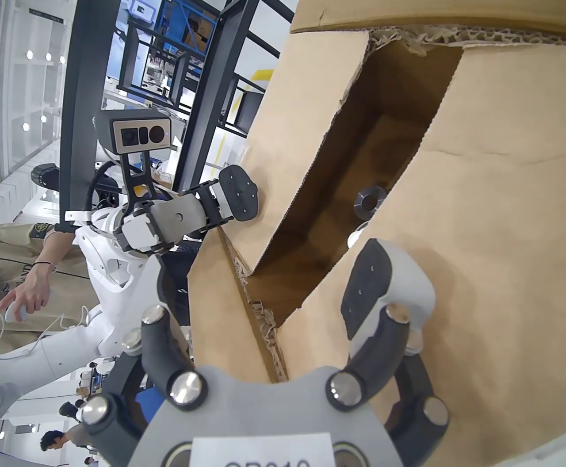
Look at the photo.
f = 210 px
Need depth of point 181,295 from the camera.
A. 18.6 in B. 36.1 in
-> B
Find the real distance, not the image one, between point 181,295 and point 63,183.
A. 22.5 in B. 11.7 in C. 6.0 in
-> A
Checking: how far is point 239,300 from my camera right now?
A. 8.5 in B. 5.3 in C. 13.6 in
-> A
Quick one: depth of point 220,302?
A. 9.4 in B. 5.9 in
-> A
